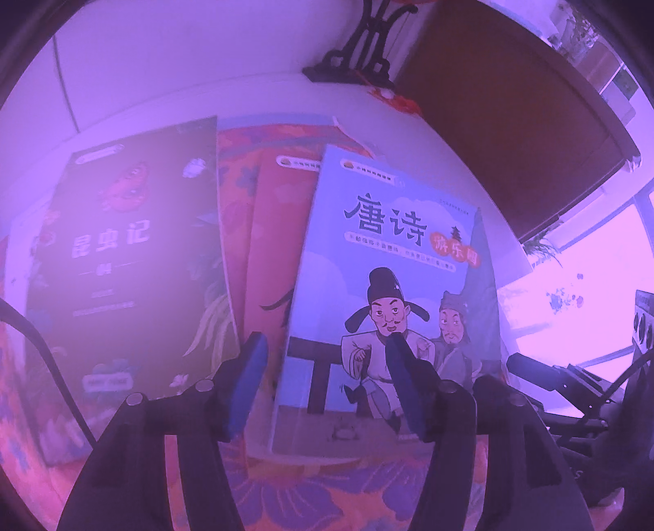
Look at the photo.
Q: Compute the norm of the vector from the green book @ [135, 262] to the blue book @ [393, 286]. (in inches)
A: 6.1
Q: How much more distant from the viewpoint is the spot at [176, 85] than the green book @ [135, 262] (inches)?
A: 3.4
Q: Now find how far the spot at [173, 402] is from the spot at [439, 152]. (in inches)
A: 14.0
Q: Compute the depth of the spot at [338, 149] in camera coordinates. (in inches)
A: 7.4
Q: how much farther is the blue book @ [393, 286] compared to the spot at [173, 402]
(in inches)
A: 3.4
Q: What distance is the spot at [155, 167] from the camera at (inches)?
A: 5.7
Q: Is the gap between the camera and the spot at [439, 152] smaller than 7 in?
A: no
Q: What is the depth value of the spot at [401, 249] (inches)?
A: 6.4
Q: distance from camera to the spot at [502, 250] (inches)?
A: 9.4
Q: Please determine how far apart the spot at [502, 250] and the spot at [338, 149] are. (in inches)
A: 8.5
